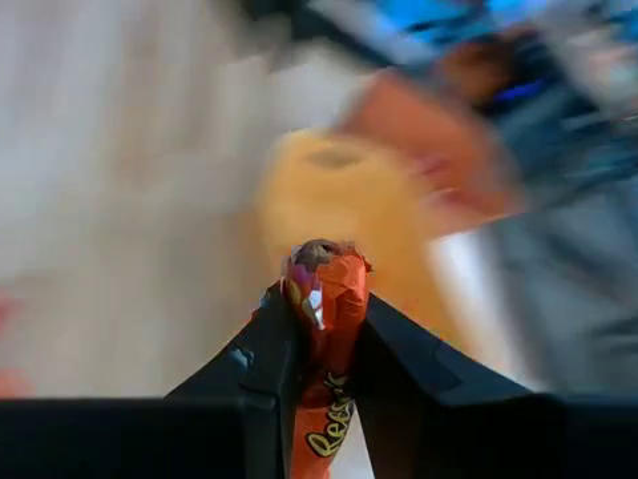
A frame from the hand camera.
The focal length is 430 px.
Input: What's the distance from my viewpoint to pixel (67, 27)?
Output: 33.3 cm
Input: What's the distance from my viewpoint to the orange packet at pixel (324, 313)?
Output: 8.6 cm
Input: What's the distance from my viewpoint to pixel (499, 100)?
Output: 310.1 cm
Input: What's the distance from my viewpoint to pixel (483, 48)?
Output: 289.7 cm
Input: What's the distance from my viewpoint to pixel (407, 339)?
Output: 7.7 cm
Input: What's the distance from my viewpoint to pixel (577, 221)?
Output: 347.8 cm
